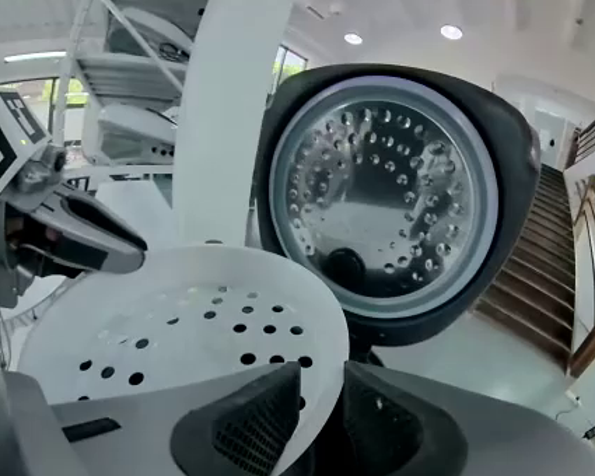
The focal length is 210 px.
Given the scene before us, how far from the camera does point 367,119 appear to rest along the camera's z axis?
0.169 metres

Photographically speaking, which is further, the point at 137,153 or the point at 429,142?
the point at 137,153

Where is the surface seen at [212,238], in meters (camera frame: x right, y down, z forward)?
(-0.334, -0.001, 0.807)

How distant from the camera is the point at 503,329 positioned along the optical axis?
1.342m

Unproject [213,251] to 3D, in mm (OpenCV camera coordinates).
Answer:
(-79, 12, 194)

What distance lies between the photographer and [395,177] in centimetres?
16.8

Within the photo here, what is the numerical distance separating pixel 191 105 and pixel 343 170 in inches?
26.35

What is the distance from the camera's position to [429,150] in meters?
0.144

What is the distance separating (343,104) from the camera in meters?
0.177

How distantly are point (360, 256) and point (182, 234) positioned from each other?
72.8 cm

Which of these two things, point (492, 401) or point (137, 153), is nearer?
point (492, 401)

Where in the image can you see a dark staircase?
[542, 282]

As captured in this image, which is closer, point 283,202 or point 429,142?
point 429,142

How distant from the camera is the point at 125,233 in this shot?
0.174 metres

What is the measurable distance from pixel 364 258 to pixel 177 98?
5.501 ft

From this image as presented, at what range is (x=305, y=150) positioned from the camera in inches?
8.53

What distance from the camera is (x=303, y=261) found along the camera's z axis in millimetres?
256

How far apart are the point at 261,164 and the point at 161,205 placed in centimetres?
169.2
